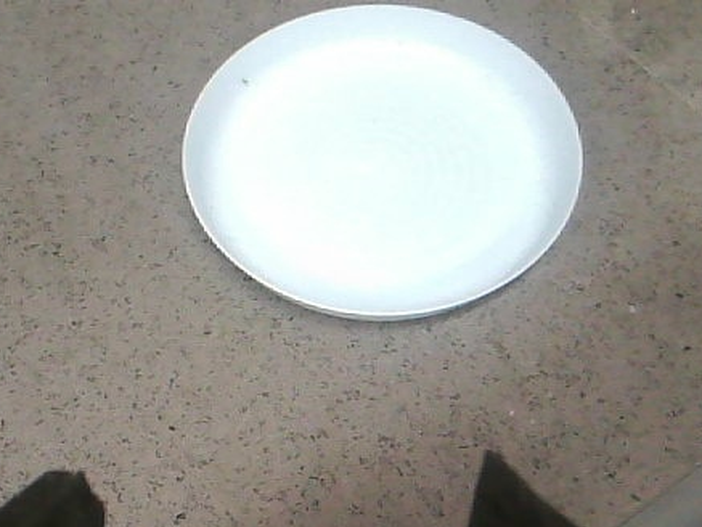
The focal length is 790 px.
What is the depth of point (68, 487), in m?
0.10
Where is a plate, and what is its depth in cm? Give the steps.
Pixel: (384, 156)
Edges: (183, 162), (582, 162)
Span in the image = 582 - 183 = 399 px
Physical span ~ 18.3 cm
Depth = focal length * physical span / span in the image = 790 * 18.3 / 399 = 36.2 cm
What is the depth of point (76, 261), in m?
0.37
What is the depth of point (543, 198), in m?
0.36
